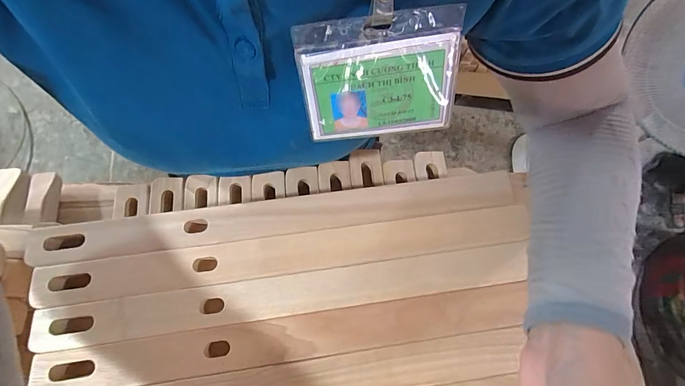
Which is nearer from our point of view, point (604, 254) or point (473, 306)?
point (604, 254)

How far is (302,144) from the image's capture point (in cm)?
26.1

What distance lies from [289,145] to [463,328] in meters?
0.203

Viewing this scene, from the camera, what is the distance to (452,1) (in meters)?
0.196

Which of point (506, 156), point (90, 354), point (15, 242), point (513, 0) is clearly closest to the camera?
point (513, 0)

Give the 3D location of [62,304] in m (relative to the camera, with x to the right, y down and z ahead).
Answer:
(-0.225, 0.090, 0.285)

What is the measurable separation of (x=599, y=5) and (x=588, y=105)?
77mm

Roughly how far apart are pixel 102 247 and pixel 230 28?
22.4cm

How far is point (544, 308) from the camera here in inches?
8.67

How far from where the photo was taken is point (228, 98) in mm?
239

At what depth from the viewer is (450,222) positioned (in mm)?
312

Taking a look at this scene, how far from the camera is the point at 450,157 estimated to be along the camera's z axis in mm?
1419

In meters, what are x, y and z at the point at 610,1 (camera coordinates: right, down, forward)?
(0.164, -0.117, 0.216)

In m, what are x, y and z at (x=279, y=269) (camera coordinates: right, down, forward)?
(-0.054, 0.065, 0.303)

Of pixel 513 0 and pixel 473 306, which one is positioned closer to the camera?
pixel 513 0

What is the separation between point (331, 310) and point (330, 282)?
23mm

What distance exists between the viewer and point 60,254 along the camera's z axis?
0.980 feet

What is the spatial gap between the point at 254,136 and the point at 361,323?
0.559 ft

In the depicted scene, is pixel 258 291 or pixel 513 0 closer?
pixel 513 0

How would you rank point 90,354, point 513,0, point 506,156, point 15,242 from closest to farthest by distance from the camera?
point 513,0
point 90,354
point 15,242
point 506,156

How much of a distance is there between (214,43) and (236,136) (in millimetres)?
68

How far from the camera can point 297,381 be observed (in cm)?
27.3

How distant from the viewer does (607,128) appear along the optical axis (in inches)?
10.49
